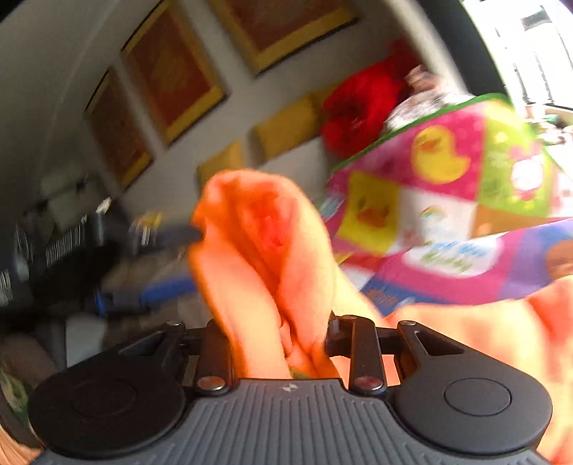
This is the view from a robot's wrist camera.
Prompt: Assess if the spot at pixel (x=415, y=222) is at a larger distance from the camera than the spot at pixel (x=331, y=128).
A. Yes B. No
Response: B

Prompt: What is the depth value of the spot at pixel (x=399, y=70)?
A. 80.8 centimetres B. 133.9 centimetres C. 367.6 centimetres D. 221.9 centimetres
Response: A

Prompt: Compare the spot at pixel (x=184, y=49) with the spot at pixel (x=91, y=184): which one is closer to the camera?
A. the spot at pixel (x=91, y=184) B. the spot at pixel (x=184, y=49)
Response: B

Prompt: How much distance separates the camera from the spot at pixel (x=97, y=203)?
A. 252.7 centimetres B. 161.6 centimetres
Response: A

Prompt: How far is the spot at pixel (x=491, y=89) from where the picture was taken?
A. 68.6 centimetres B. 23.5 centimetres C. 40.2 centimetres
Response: A

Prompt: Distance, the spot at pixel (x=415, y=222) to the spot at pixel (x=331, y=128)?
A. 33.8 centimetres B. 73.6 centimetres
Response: B

